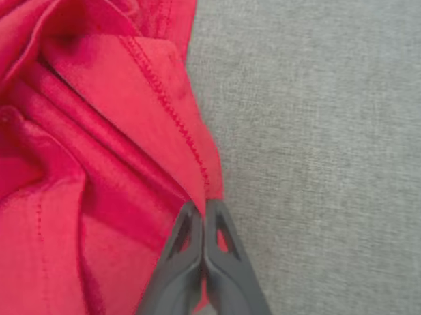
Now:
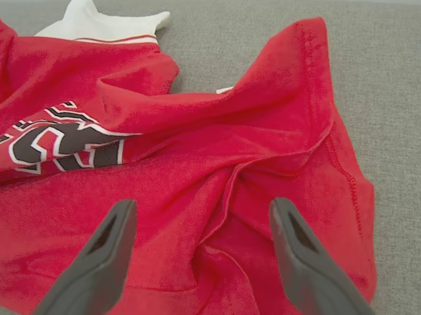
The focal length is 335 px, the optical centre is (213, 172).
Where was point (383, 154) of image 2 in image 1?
out of view
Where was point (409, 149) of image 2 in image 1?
out of view
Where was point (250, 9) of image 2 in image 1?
out of view
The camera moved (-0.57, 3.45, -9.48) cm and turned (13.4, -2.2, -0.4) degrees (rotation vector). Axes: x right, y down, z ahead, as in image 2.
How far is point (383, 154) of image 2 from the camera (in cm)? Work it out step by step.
Same point in image 1: out of view, so can't triangulate
Depth by eye ≈ 21.8 cm
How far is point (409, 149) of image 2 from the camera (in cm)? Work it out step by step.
Same point in image 1: out of view, so can't triangulate
Depth by eye ≈ 21.8 cm
